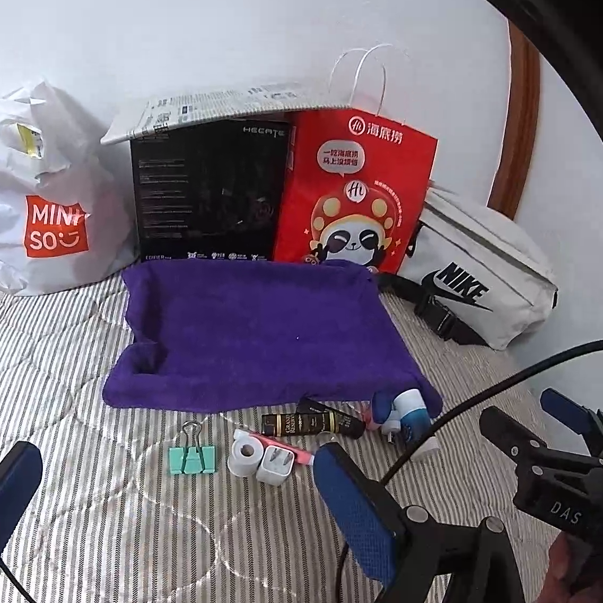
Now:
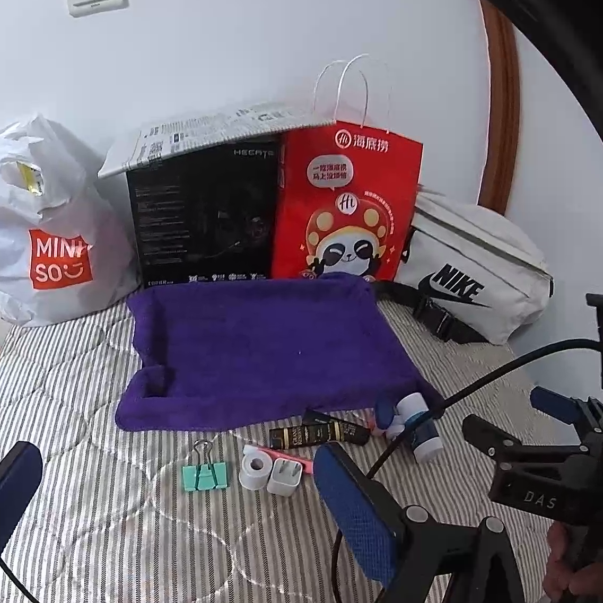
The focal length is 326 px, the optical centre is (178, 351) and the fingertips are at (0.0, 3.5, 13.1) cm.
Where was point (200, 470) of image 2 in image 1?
[188, 452]
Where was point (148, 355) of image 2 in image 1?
[141, 331]
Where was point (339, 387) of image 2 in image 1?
[337, 378]
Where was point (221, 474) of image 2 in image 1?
[209, 459]
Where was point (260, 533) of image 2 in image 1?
[246, 522]
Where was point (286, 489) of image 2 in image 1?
[276, 479]
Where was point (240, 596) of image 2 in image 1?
[222, 588]
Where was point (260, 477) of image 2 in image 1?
[249, 464]
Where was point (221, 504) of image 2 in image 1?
[208, 489]
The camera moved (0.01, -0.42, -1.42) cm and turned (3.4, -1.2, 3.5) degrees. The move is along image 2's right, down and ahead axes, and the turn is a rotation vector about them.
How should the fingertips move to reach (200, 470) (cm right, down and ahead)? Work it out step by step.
In image 1: (188, 452)
Lens distortion: small
With the camera's turn undone = (188, 452) rotated by (-3.4, 1.2, -3.5) degrees = (202, 473)
Shift in y = 473 − 470 = 3 px, too small to triangulate
Estimated depth ≈ 29.1 cm
Right of the camera ≈ 2.1 cm
Down from the camera ≈ 11.1 cm
From the fingertips = (right, down, depth) − fingertips = (2.1, 11.1, 29.1) − (0.0, 3.5, 13.1) = (2.1, 7.6, 16.0) cm
Would closing now pinch that exact spot? no
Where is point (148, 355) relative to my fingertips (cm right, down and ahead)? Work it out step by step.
In image 1: (141, 331)
Lens distortion: small
With the camera's turn undone = (141, 331) rotated by (-3.4, 1.2, -3.5) degrees = (147, 352)
Shift in y = 352 − 355 = -3 px, too small to triangulate
Estimated depth ≈ 37.3 cm
Right of the camera = (x − centre x) × depth / focal length = (148 − 178) × 37.3 / 326 = -3.4 cm
Down from the camera = (y − centre y) × depth / focal length = (355 − 351) × 37.3 / 326 = 0.5 cm
From the fingertips = (right, down, depth) − fingertips = (-3.4, 0.5, 37.3) − (0.0, 3.5, 13.1) = (-3.4, -3.0, 24.2) cm
Would closing now pinch that exact spot? no
